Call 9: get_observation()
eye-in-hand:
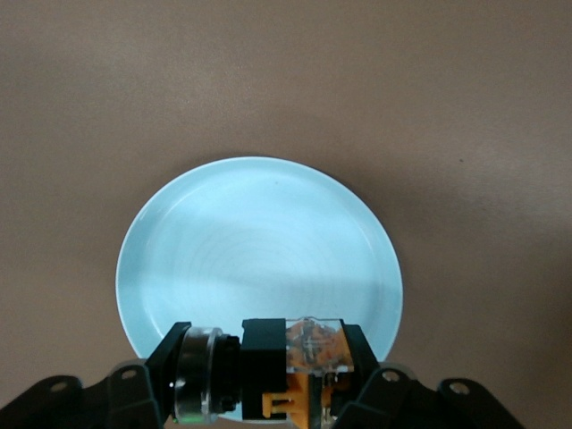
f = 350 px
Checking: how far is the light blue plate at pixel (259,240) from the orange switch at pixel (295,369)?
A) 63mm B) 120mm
B)
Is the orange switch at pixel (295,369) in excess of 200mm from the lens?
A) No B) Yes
A)
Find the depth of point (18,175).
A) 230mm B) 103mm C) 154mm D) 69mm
A)
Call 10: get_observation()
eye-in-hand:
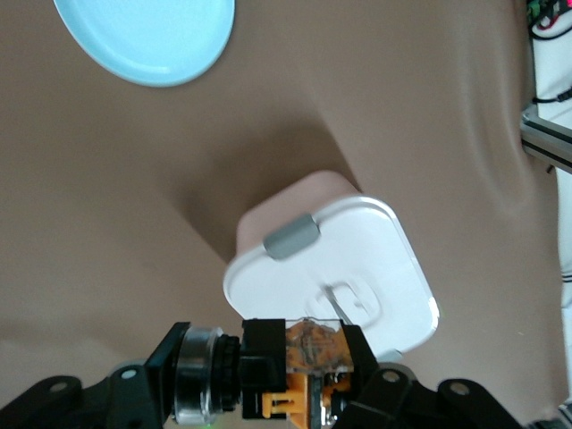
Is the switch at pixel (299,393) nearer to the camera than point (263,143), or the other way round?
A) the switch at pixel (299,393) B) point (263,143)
A)
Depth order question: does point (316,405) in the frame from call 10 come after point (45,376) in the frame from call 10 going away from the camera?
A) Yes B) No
B)
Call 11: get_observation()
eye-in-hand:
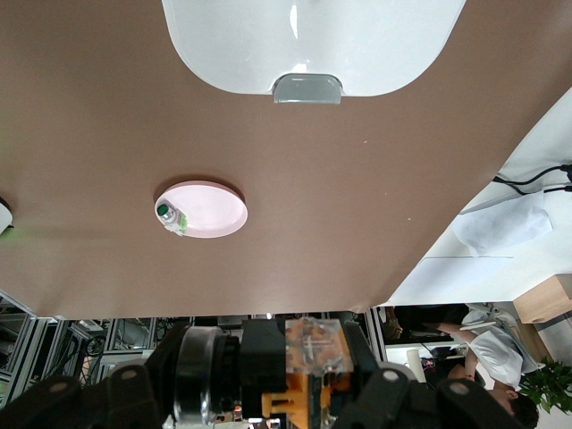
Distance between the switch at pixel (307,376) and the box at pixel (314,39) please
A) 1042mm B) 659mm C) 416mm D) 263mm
D)
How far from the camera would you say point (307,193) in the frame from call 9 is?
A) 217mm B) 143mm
A)
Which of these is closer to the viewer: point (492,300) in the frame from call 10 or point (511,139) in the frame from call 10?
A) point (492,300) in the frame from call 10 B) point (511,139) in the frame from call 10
B)
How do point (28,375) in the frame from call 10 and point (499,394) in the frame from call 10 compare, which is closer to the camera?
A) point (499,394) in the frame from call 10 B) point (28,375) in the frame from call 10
B)
